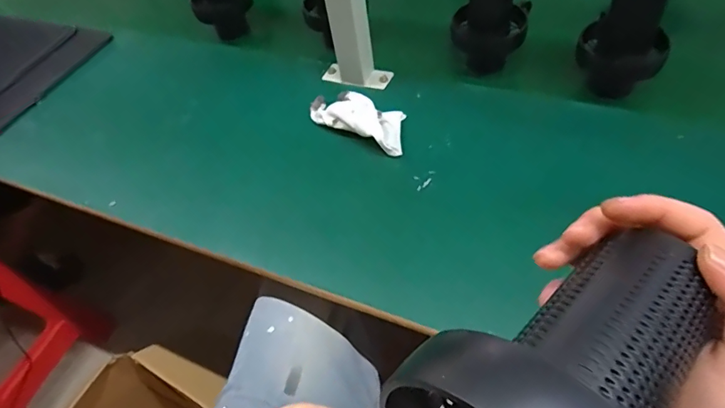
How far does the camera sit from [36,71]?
30.83 inches

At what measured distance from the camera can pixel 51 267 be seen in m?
1.121

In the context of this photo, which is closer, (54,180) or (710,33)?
(710,33)

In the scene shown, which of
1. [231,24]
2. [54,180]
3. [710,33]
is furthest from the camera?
[231,24]

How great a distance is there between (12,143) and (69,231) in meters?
0.480

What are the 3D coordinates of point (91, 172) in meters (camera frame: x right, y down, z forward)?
(-0.384, -0.045, 0.648)

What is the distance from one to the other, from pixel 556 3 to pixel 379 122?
46.1 cm

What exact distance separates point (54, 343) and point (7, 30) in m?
0.763

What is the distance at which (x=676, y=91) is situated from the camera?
0.597 meters

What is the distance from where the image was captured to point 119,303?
4.101 feet

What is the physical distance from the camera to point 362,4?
0.581 m

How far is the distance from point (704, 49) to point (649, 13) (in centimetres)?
13.5

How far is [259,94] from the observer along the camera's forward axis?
709mm

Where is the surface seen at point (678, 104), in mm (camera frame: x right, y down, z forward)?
(414, -130, 600)

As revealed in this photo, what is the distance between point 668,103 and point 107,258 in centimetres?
124.3

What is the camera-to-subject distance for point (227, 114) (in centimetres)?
70.2

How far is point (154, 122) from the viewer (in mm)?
681

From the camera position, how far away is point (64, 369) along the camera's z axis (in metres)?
1.209

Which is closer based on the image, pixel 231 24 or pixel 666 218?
pixel 666 218

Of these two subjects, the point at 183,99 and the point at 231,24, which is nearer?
the point at 183,99

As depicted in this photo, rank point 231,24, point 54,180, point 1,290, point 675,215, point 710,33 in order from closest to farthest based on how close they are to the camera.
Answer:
1. point 675,215
2. point 710,33
3. point 54,180
4. point 231,24
5. point 1,290

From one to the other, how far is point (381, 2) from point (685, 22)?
652mm

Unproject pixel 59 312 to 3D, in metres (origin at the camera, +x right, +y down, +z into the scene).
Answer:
(-0.760, 0.272, 1.147)
